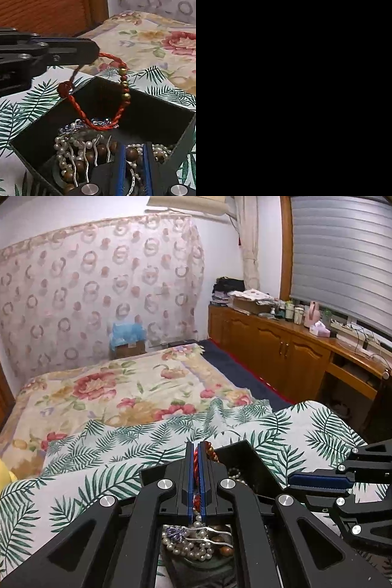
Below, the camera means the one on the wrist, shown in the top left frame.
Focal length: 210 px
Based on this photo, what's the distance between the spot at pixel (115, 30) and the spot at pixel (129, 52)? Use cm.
Approximately 25.1 cm.
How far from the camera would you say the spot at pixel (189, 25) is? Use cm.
Roughly 119.8 cm.
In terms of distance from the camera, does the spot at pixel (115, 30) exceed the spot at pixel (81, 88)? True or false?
True.
